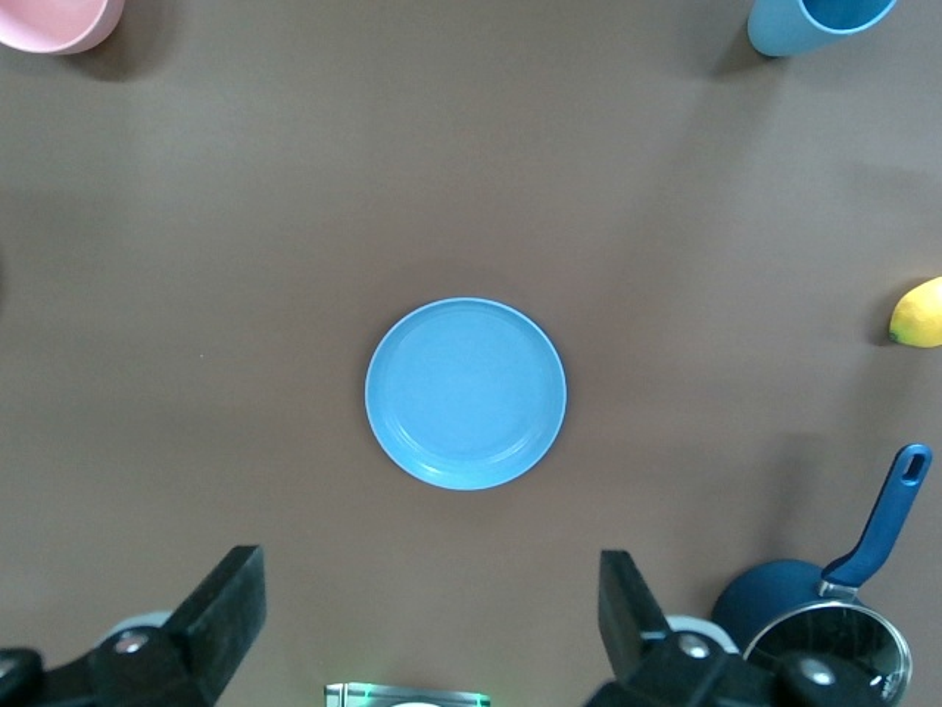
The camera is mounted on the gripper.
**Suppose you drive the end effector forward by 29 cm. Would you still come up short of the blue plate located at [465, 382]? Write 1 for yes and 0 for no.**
1

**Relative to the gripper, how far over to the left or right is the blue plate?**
Right: 0.6 cm

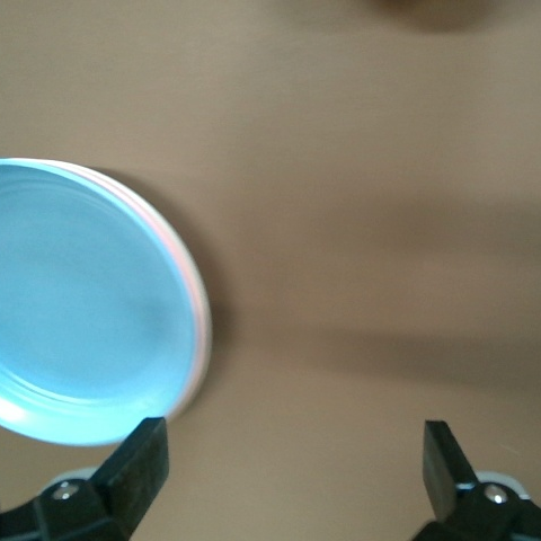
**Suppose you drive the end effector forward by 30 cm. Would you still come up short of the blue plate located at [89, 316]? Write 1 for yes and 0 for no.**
0

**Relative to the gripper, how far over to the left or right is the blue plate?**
Left: 15.6 cm

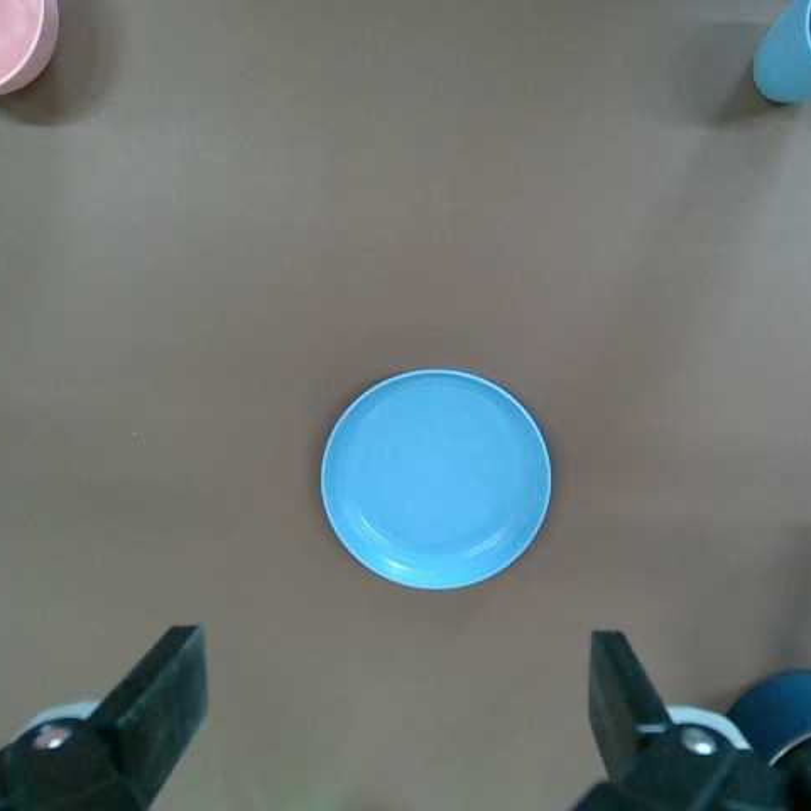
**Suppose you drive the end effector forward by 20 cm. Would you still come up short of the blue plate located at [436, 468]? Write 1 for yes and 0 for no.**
1

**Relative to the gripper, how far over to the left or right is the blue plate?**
Right: 0.6 cm

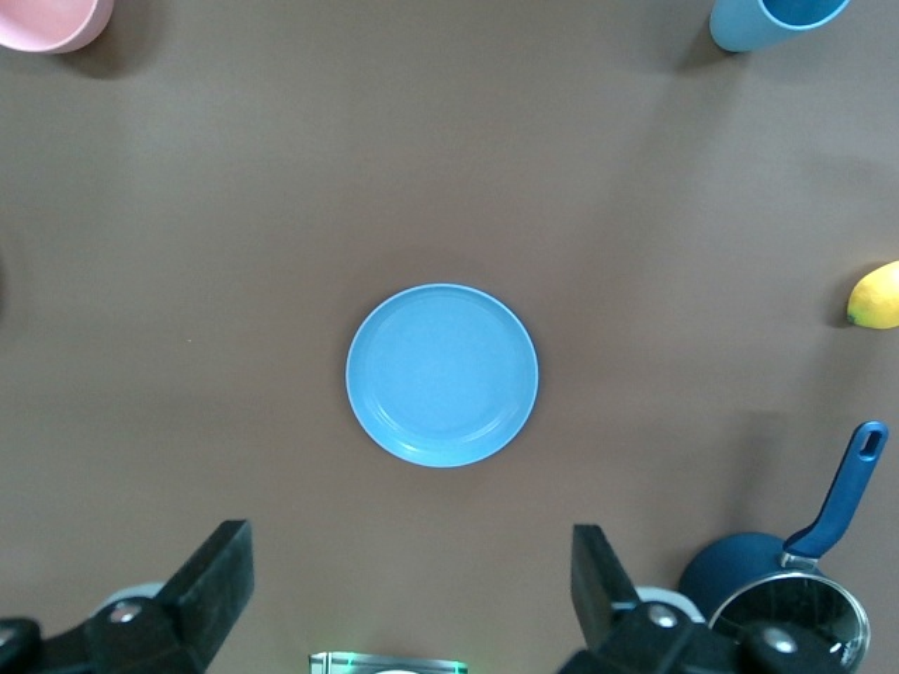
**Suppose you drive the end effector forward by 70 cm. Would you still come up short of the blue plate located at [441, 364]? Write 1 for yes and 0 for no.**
0

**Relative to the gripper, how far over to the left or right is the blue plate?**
Right: 0.3 cm

